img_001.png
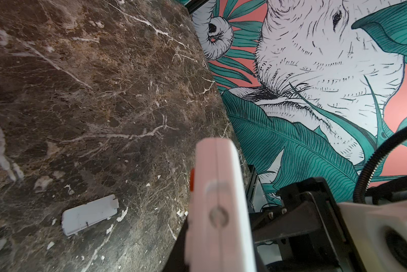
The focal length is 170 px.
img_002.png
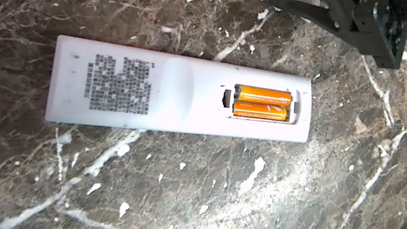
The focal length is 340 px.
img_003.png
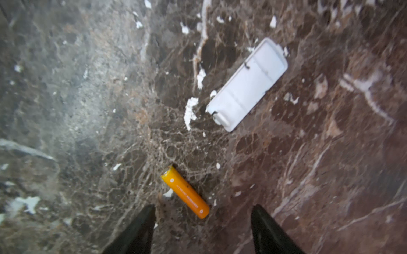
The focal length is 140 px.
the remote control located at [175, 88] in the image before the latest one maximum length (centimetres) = 17.5
